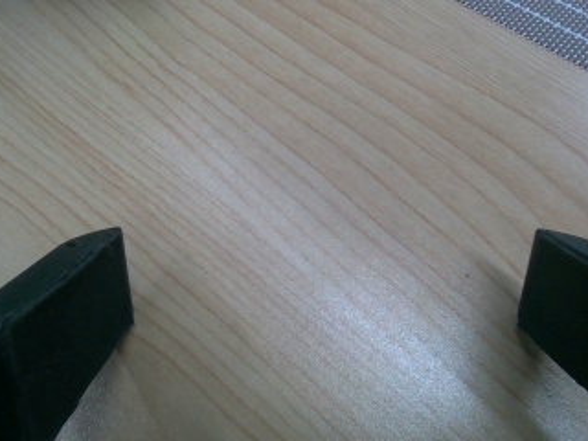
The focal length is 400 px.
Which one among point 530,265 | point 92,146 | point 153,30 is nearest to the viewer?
point 530,265

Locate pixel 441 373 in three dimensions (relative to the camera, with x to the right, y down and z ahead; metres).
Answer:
(0.033, 0.035, 0.090)

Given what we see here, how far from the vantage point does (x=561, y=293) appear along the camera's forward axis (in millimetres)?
74

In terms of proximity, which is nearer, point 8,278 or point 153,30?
point 8,278

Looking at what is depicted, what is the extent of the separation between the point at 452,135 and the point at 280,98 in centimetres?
5.4

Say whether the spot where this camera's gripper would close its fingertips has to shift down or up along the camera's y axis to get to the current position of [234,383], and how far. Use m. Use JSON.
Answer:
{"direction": "down", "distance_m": 0.030}

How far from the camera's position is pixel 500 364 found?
0.091 m

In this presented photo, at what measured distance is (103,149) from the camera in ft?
0.381

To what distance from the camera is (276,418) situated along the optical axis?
0.280 feet

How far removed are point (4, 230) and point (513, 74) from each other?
160 millimetres

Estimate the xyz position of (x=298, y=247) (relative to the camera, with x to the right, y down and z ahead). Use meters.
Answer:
(0.001, 0.007, 0.103)

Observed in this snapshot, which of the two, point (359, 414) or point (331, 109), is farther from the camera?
point (331, 109)

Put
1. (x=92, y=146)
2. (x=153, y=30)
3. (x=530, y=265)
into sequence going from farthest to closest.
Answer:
(x=153, y=30) → (x=92, y=146) → (x=530, y=265)

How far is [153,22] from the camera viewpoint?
141 millimetres

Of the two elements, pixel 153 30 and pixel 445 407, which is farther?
pixel 153 30

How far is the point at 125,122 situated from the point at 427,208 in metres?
0.092

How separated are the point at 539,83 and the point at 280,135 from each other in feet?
0.284

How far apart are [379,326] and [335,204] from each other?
34 millimetres

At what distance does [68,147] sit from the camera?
0.381ft

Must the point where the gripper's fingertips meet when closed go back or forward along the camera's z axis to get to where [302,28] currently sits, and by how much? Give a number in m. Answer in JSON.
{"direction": "forward", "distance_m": 0.028}

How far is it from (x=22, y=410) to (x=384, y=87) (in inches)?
4.78

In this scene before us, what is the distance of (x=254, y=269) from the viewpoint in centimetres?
10.0

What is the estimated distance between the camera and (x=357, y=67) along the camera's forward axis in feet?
0.434

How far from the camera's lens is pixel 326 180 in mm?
112

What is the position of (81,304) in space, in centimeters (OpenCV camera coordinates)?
(-3.6, 1.4, 6.6)

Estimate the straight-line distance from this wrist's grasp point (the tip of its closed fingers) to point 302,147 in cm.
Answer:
2.8

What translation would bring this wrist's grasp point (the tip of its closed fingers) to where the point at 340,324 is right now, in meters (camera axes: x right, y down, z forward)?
(0.004, 0.018, -0.018)
